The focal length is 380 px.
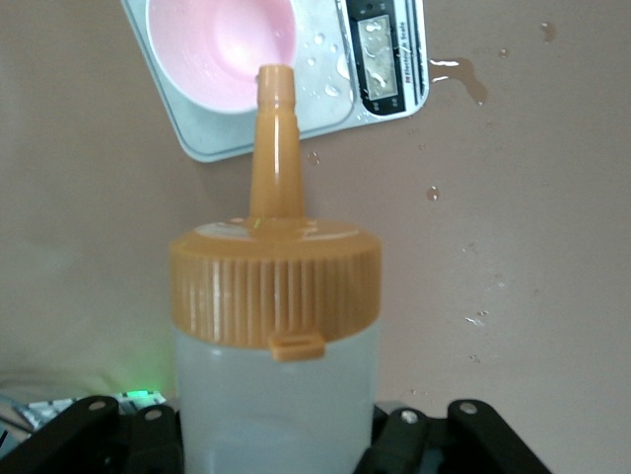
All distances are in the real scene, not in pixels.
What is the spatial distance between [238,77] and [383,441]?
0.795 ft

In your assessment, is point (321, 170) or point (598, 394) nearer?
point (321, 170)

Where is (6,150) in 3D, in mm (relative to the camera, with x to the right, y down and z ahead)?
(-290, -82, 352)

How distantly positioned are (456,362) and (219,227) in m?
0.314

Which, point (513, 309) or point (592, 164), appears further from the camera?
point (513, 309)

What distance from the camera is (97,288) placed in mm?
426

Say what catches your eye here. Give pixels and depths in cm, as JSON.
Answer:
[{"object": "sauce bottle", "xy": [275, 325], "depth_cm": 8.1}]

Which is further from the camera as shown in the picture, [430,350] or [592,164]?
[430,350]

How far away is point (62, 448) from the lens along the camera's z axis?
0.296 ft

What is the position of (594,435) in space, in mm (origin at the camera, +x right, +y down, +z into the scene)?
(358, 256, 491)

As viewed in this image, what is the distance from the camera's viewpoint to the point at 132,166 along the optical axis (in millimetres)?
352

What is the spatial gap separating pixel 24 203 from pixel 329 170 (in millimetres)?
308

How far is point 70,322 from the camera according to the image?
45.3cm

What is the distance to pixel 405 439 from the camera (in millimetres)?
101

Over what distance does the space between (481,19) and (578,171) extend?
0.512 ft

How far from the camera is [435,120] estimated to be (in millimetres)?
317

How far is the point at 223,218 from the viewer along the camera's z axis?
0.374m

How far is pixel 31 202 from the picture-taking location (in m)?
0.377
